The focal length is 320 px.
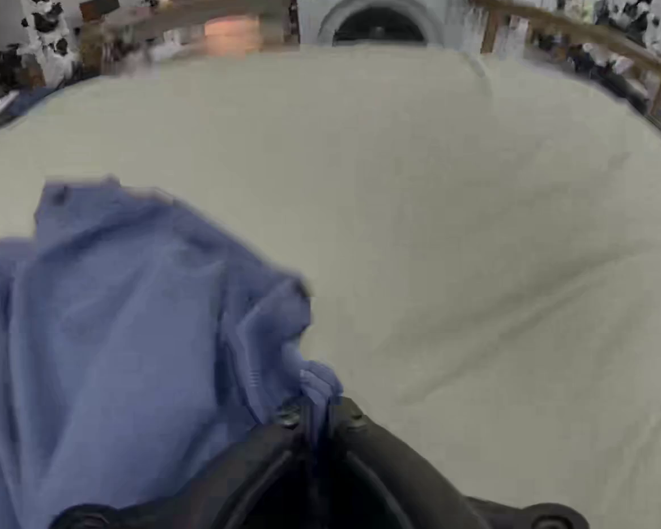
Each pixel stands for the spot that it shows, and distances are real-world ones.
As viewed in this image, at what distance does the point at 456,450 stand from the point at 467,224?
153mm

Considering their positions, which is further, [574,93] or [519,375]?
[574,93]

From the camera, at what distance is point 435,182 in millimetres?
251

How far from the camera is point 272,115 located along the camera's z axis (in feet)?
1.148

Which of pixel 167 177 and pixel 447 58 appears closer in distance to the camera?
pixel 167 177

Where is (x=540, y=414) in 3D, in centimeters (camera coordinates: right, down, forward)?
(11.0, 7.8, 13.4)

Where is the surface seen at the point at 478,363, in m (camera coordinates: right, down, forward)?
(0.079, 0.052, 0.155)

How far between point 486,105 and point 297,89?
0.862 feet

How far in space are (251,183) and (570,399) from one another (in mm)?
271

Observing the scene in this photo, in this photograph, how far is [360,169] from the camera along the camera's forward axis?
0.264m

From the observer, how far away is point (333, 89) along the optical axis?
1.311 ft

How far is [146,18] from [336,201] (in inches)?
59.56

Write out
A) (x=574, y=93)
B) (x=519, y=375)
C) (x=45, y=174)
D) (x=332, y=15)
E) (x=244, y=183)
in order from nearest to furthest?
(x=519, y=375) → (x=244, y=183) → (x=45, y=174) → (x=574, y=93) → (x=332, y=15)

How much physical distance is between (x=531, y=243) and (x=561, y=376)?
0.332 ft

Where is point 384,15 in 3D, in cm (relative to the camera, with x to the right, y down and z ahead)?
(19.8, -87.2, 90.3)

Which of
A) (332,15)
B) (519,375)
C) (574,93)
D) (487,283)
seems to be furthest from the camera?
(332,15)

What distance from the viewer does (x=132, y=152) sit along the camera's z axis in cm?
31.6

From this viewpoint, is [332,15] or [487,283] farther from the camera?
[332,15]

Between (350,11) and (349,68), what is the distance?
2.226 feet

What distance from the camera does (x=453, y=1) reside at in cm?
80.6

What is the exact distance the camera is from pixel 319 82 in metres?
0.426

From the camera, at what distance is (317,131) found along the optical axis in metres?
0.314

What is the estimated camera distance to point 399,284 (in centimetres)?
18.9
